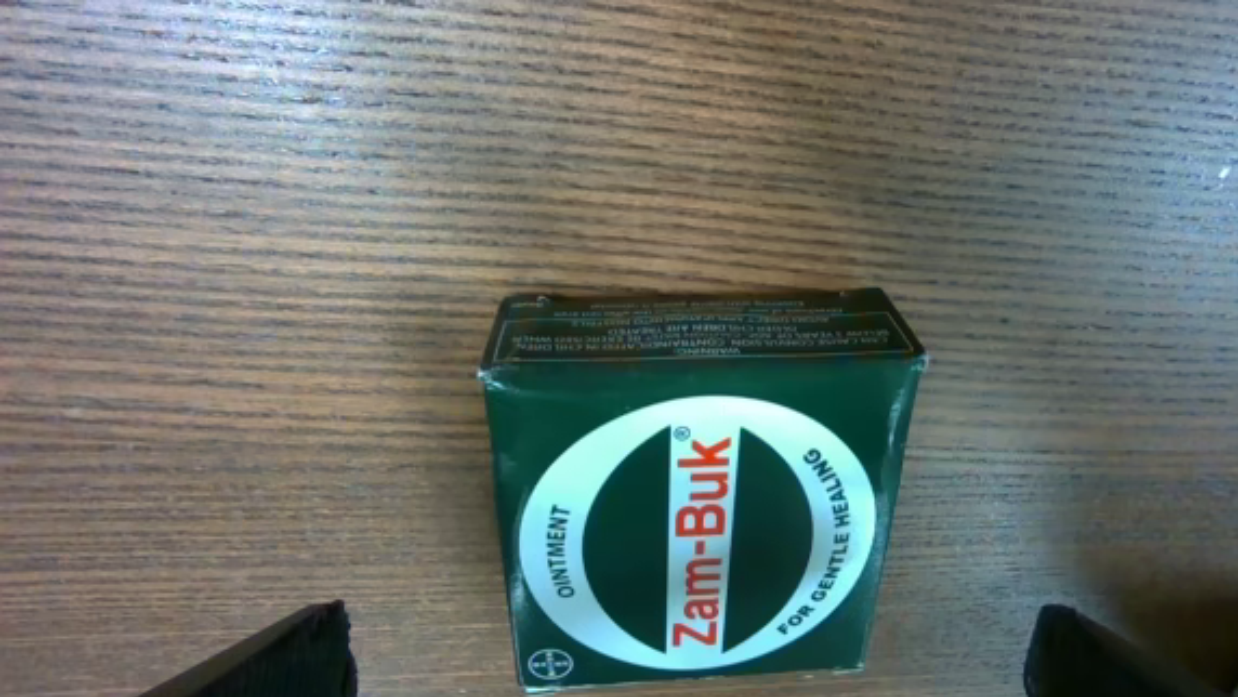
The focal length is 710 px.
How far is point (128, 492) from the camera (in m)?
0.13
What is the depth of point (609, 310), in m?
0.11
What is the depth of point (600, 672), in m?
0.12
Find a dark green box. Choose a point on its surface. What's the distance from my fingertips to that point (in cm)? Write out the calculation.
Where the fingertips would meet: at (688, 640), depth: about 9.5 cm
Dark green box: at (700, 414), depth: about 9.9 cm
Forward = object depth - fingertip depth = 9.9 - 9.5 = 0.4 cm
Right of the fingertips: about 0.2 cm
Down from the fingertips: about -3.0 cm
Distance = sqrt(forward^2 + right^2 + down^2) = sqrt(0.4^2 + 0.2^2 + (-3.0)^2) = 3.0 cm
